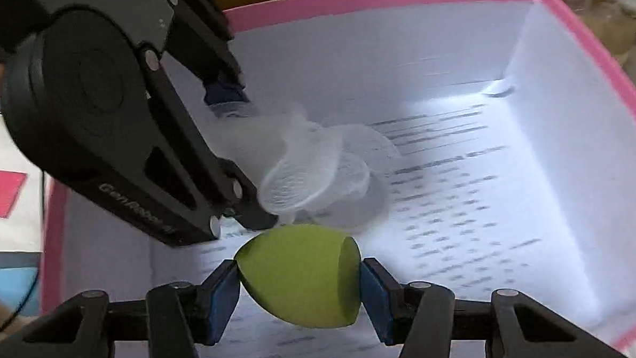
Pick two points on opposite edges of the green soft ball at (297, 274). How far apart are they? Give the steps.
Actual size ≈ 3.6 cm
Endpoints: (297, 225), (297, 325)
Size in pixels = 325 - 225 = 100 px
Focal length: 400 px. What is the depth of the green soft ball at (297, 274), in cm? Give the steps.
Distance from the camera = focal length · actual size / size in pixels = 400 · 3.6 / 100 = 14.4 cm
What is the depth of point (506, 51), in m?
0.25
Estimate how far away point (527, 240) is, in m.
0.23
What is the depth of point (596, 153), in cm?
18.9
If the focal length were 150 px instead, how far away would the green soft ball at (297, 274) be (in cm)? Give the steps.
Distance from the camera = focal length · actual size / size in pixels = 150 · 3.6 / 100 = 5.4 cm
